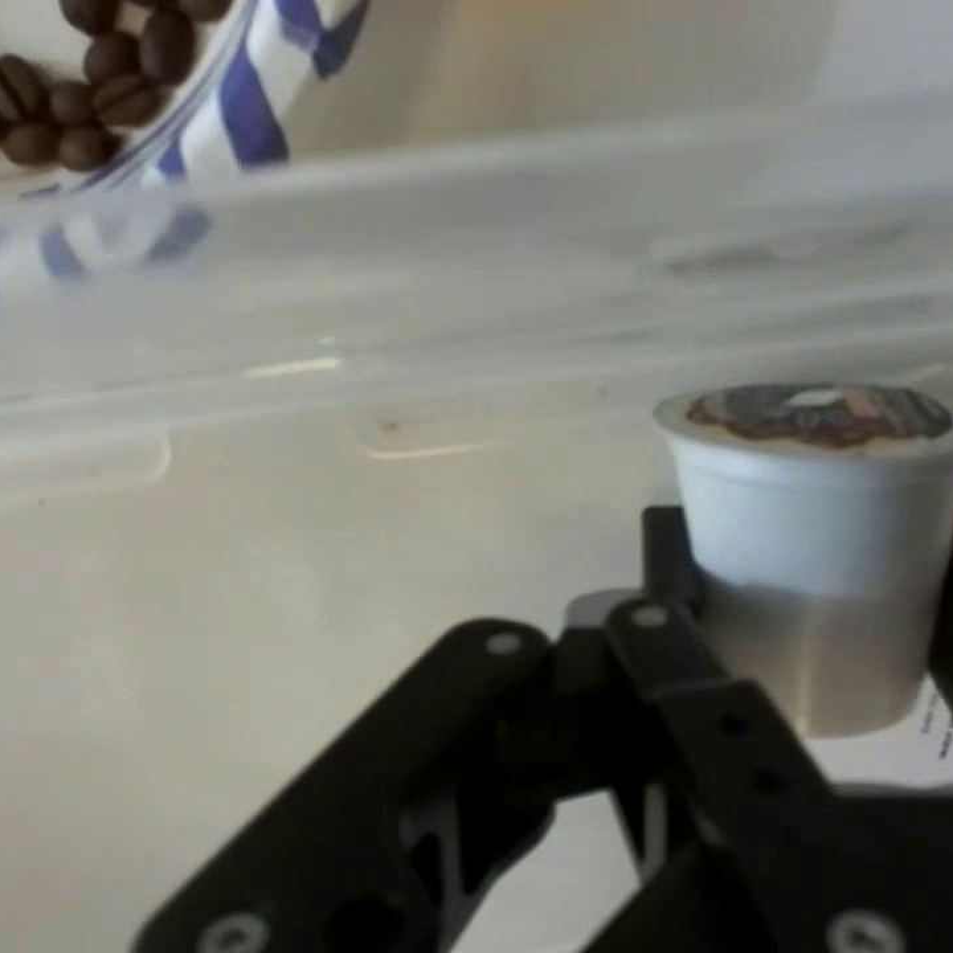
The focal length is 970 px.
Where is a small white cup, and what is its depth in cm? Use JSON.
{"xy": [822, 530], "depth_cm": 13.7}
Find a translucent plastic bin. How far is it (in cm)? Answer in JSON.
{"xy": [503, 197], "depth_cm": 18.5}
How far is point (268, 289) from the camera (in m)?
0.184
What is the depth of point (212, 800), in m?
0.195
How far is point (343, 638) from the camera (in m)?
0.191
